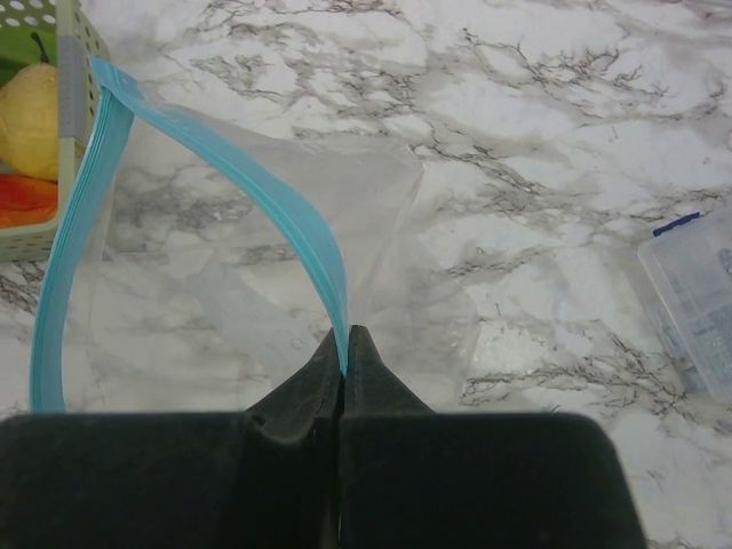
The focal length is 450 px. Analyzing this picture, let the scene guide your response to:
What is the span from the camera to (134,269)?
14.74 inches

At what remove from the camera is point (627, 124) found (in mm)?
410

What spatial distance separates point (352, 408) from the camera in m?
0.081

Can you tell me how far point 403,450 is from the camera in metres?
0.032

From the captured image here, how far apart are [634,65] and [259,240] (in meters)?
0.386

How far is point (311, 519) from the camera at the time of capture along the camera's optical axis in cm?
6.3

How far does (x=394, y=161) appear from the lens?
397 mm

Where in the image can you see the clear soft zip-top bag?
(229,275)

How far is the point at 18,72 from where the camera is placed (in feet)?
1.103

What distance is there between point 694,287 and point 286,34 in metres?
0.412

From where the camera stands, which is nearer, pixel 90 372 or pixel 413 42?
pixel 90 372

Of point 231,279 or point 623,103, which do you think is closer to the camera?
point 231,279

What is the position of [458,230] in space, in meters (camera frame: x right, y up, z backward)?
(0.077, 0.040, -0.387)

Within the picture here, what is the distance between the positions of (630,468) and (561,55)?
370mm

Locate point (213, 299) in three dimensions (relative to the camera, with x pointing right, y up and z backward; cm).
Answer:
(-12.9, -1.8, -37.1)

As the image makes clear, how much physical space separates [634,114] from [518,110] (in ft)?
0.356

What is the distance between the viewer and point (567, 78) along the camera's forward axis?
417mm
